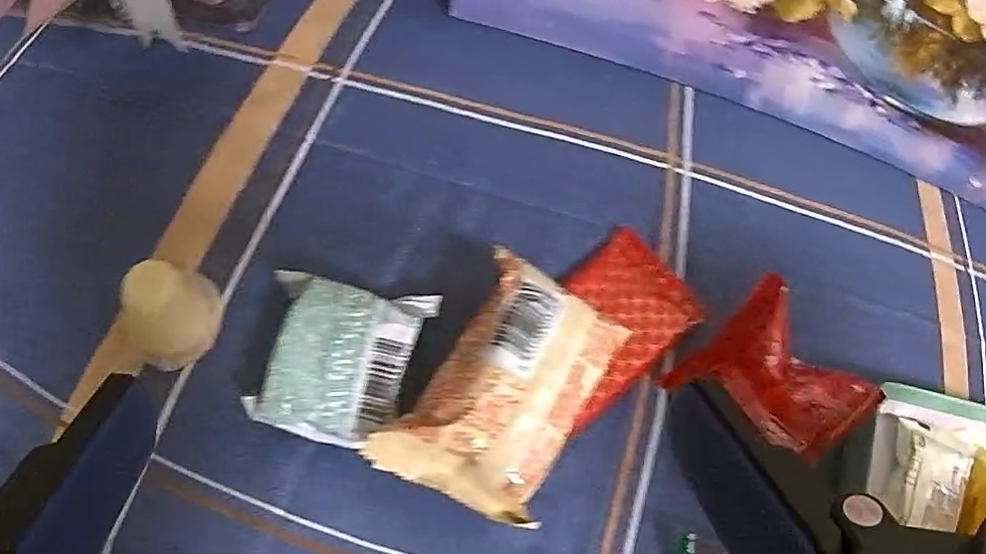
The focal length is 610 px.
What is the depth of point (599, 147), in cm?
32.2
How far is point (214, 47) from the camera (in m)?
0.360
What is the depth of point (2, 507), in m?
0.062
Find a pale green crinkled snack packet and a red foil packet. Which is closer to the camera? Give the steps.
Pale green crinkled snack packet: pixel (341, 355), depth ≈ 22.8 cm
Red foil packet: pixel (806, 409), depth ≈ 19.5 cm
Depths: 19.5 < 22.8
Answer: red foil packet
